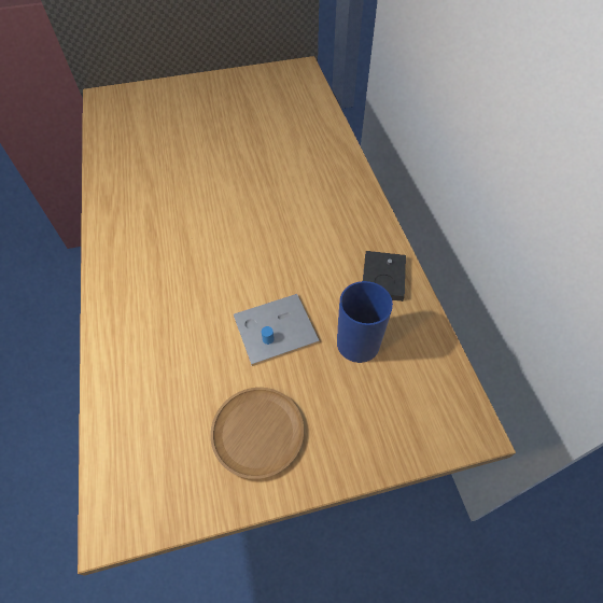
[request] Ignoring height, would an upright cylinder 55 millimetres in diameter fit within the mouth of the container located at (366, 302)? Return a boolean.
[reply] true
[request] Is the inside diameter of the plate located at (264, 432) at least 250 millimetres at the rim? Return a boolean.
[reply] false
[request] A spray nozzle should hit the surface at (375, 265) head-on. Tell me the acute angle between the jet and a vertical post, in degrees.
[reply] roughly 0 degrees
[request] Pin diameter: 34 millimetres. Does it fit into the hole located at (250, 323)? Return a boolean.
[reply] false
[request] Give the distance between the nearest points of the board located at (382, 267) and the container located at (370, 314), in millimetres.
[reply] roughly 66 millimetres
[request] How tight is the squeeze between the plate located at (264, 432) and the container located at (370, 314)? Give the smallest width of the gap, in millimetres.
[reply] roughly 126 millimetres
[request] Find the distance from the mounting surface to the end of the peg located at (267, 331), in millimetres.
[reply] roughly 28 millimetres
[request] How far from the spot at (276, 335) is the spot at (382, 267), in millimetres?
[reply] roughly 256 millimetres
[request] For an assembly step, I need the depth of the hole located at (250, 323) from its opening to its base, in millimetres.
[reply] roughly 6 millimetres
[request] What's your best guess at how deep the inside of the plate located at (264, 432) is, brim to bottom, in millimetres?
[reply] roughly 9 millimetres
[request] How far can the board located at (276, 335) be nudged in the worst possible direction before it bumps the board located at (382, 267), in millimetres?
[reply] roughly 115 millimetres
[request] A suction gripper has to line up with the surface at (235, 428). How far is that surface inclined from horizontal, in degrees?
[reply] roughly 0 degrees
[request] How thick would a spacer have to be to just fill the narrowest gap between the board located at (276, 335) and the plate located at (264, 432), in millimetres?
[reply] roughly 46 millimetres
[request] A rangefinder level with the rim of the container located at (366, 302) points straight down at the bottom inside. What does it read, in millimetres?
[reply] roughly 125 millimetres
